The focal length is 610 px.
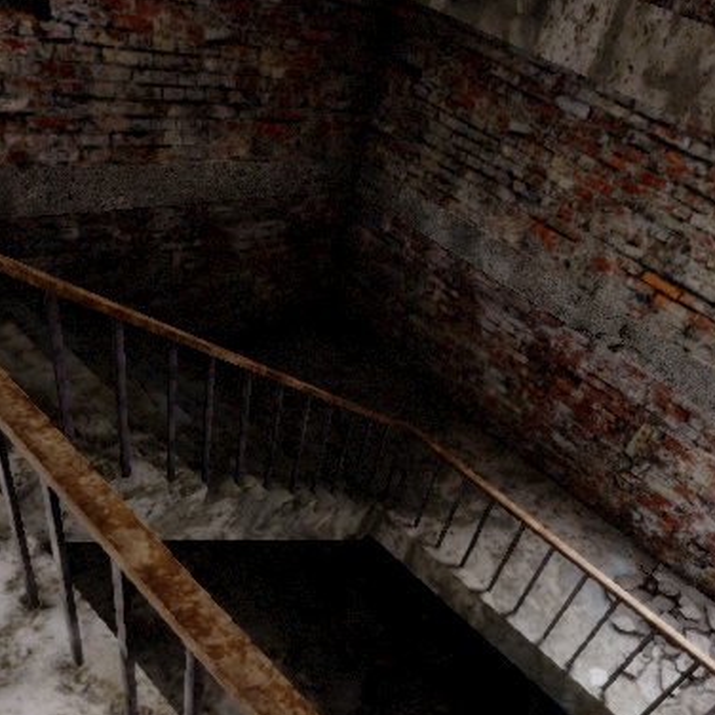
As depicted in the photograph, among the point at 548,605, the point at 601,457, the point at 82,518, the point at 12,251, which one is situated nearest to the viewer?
the point at 82,518

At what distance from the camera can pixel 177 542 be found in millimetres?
6267

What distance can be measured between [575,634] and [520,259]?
299cm

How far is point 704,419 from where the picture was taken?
13.7ft

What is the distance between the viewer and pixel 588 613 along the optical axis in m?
4.14

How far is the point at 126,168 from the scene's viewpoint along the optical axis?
4.66m

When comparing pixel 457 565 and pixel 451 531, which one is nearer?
pixel 457 565

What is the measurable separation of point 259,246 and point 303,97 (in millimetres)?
1262

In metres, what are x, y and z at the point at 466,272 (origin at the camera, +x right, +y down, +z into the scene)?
(1.00, -0.73, 5.48)

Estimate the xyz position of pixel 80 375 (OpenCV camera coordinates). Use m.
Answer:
(-1.42, 0.13, 3.49)

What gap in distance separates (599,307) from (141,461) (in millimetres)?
3457

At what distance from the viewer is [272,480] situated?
3678 millimetres

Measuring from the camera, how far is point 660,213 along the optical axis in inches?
163

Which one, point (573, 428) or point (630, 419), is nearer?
point (630, 419)

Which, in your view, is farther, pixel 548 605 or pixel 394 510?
pixel 394 510

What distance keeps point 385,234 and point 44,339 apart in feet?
10.8

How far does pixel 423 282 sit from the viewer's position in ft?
19.3

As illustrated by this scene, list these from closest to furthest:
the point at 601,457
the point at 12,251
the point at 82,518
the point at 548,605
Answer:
the point at 82,518 < the point at 548,605 < the point at 12,251 < the point at 601,457

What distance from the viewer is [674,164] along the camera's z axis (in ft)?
13.2

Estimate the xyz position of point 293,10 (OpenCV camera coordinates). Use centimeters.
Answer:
(-40, -244, 490)

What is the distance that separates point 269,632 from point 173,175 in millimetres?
3929

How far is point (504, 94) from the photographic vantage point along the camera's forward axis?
190 inches

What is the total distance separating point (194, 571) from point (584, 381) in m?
4.11
